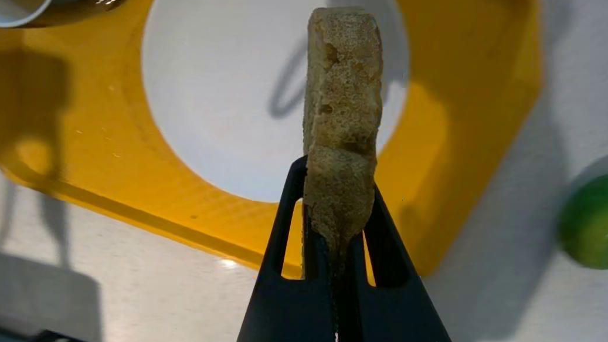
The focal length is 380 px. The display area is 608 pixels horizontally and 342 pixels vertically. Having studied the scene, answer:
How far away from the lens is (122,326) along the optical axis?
40.3 centimetres

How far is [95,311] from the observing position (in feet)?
1.311

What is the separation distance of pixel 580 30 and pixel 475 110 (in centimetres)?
8.8

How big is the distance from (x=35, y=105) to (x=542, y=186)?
442 millimetres

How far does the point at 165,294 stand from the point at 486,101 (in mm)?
347

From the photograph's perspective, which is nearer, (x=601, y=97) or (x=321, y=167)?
(x=321, y=167)

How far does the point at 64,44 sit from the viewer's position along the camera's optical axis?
30.7 cm

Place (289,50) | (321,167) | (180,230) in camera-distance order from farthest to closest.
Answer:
(180,230) → (289,50) → (321,167)

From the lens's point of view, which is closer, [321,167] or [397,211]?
[321,167]

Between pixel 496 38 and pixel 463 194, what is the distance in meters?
0.119

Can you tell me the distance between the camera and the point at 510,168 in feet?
1.038

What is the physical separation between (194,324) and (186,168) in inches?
6.99

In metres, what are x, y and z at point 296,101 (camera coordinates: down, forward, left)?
(-0.053, 0.289, 0.006)

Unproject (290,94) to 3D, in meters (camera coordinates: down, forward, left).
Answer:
(-0.058, 0.287, 0.011)

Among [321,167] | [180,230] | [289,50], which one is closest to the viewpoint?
[321,167]

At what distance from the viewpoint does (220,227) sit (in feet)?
1.160

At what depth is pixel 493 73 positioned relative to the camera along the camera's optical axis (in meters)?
0.287

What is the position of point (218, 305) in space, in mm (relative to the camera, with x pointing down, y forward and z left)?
(140, 384, 90)

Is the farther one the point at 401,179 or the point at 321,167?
the point at 401,179

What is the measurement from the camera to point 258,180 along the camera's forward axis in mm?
312

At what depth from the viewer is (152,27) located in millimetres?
276

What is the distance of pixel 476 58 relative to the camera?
0.970ft

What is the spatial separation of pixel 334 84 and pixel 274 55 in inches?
7.83
